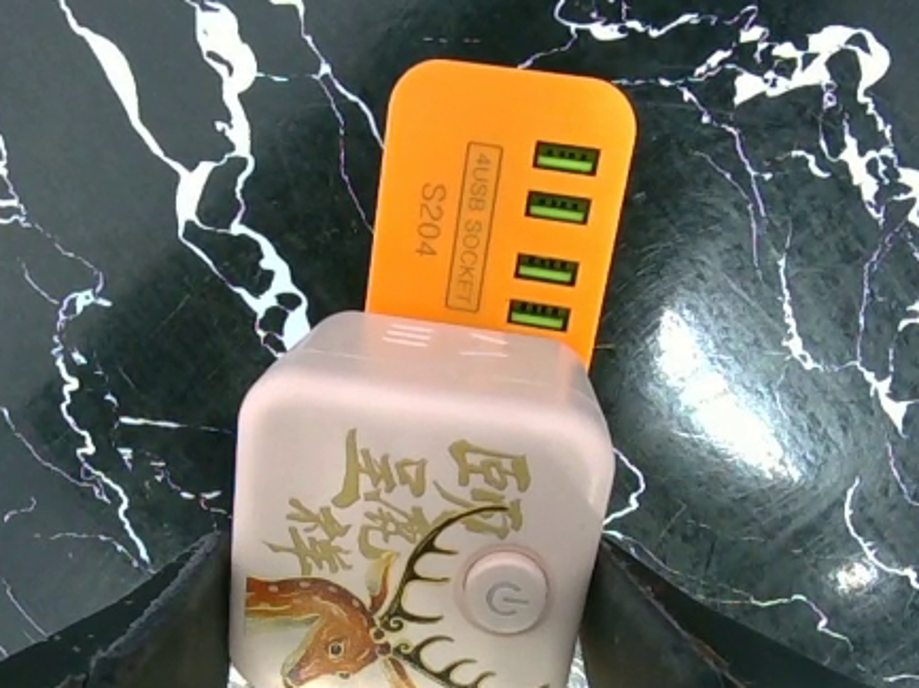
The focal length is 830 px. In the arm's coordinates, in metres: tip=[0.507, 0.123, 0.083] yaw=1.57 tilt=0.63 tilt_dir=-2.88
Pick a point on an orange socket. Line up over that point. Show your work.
Orange socket: at (508, 160)
Spot straight below the gripper: (406, 559)
Error right in the image ~ 0.014 m
Error up in the image ~ 0.070 m
Image right, in the arm's axes = (cos(yaw), sin(yaw)) = (cos(1.57), sin(1.57)) = (0.001, 1.000)
Image up, in the arm's axes = (-sin(yaw), cos(yaw)) = (-1.000, 0.001)
Move = error right * image right + error up * image up = 0.014 * (0.001, 1.000) + 0.070 * (-1.000, 0.001) = (-0.070, 0.014) m
New position = tip + move = (0.507, 0.123) + (-0.070, 0.014) = (0.437, 0.137) m
Length of the move = sqrt((-0.070)**2 + 0.014**2) = 0.071 m
Already lined up (within 0.02 m)? 0.071 >= 0.02, so no
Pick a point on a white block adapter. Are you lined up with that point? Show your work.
White block adapter: at (429, 461)
Spot straight below the gripper: (406, 559)
Error right in the image ~ 0.008 m
Error up in the image ~ 0.024 m
Image right, in the arm's axes = (cos(yaw), sin(yaw)) = (cos(1.57), sin(1.57)) = (0.001, 1.000)
Image up, in the arm's axes = (-sin(yaw), cos(yaw)) = (-1.000, 0.001)
Move = error right * image right + error up * image up = 0.008 * (0.001, 1.000) + 0.024 * (-1.000, 0.001) = (-0.024, 0.008) m
New position = tip + move = (0.507, 0.123) + (-0.024, 0.008) = (0.483, 0.131) m
Length of the move = sqrt((-0.024)**2 + 0.008**2) = 0.025 m
Lined up (within 0.02 m)? 0.025 >= 0.02, so no
